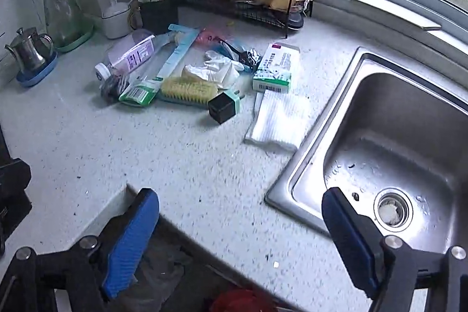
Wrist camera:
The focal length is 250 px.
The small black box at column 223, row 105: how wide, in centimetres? Roughly 4.6 cm.
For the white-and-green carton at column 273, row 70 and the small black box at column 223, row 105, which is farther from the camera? The white-and-green carton.
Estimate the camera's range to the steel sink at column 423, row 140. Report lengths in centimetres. Roughly 46.1 cm.
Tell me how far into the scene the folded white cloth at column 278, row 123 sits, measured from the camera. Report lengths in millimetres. Roughly 329 mm.
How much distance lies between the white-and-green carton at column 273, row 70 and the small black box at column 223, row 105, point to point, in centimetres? Roughly 10.8 cm.
